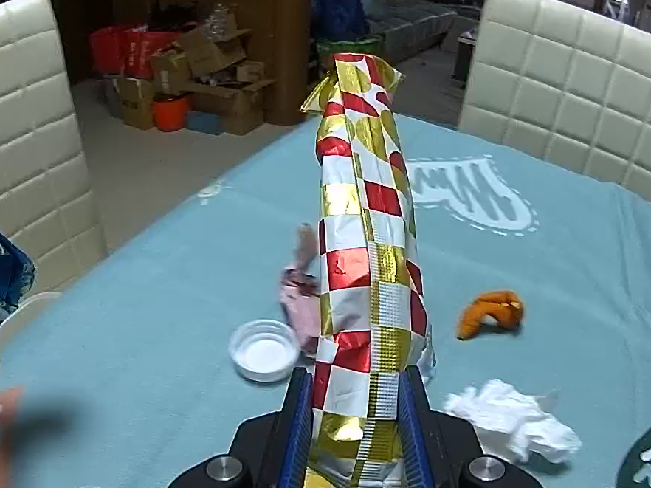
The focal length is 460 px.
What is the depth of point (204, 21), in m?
2.015
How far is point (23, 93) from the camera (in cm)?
45.3
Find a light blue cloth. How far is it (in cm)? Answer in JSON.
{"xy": [133, 387], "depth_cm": 24.2}
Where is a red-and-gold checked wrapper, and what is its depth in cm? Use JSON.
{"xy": [375, 330], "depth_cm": 12.0}
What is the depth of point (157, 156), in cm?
201.4
